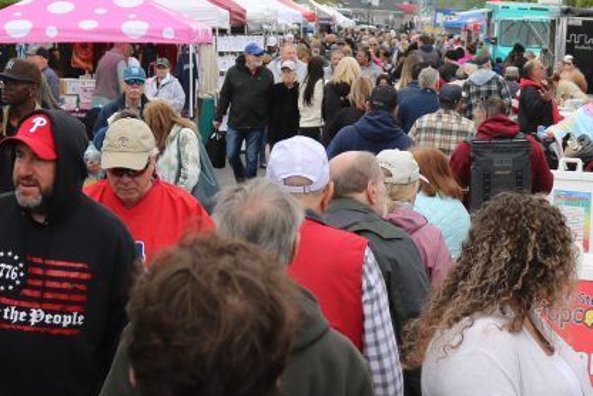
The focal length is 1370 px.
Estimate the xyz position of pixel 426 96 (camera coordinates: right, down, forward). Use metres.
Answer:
(1.41, -1.10, 14.73)

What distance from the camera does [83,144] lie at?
484 cm

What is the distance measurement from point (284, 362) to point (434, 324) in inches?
58.0

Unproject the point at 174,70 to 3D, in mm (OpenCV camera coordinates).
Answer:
(-1990, -2097, 22727)

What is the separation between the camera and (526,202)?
154 inches

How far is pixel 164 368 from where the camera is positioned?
2.33m

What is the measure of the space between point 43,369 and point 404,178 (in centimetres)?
253

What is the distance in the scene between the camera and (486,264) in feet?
12.4

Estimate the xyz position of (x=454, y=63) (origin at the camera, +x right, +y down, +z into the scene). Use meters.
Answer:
(2.75, -2.35, 23.75)

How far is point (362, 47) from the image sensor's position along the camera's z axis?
112 ft

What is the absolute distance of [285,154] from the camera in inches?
195

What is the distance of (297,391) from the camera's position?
11.0ft

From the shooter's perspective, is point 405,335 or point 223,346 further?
point 405,335

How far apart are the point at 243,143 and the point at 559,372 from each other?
14.0 meters

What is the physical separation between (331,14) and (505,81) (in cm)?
3935

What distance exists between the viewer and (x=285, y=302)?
8.13 ft

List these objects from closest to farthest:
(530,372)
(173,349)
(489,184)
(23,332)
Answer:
1. (173,349)
2. (530,372)
3. (23,332)
4. (489,184)

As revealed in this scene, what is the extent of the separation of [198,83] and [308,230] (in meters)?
18.1

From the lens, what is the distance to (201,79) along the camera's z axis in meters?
22.9

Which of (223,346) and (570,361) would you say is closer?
(223,346)

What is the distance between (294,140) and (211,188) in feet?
14.1

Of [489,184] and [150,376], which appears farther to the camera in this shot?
[489,184]

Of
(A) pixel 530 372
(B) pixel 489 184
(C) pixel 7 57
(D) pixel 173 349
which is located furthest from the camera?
(C) pixel 7 57
